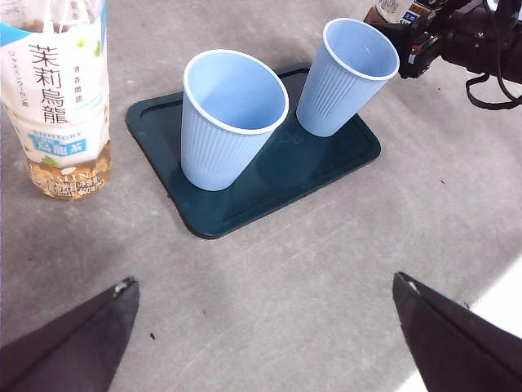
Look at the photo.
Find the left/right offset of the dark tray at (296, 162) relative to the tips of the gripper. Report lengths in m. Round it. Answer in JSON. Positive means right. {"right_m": 0.03}
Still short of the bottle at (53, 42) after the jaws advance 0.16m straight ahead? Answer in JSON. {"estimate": false}
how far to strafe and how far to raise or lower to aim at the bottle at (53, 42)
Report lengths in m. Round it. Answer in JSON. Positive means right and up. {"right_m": -0.11, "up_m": 0.08}
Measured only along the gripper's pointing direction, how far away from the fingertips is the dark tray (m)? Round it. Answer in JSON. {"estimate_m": 0.30}
